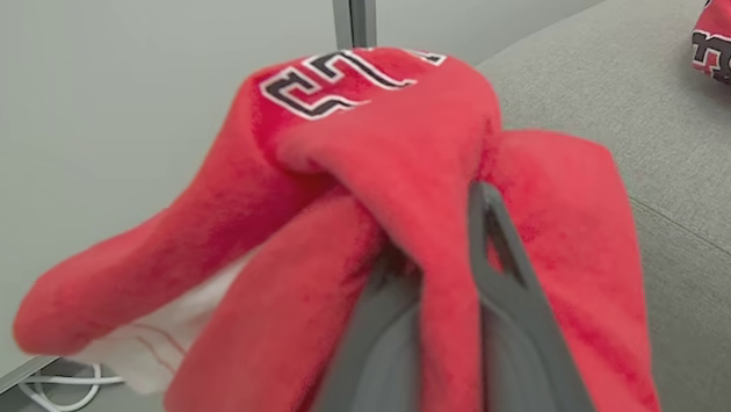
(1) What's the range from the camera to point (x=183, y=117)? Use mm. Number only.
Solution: 646
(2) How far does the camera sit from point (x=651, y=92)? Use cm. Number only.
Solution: 46.4
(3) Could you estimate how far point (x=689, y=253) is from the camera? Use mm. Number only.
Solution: 374
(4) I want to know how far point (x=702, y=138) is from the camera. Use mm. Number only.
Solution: 412
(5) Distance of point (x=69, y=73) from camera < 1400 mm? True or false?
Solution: True
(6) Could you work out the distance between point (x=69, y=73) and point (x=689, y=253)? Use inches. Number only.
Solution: 21.5
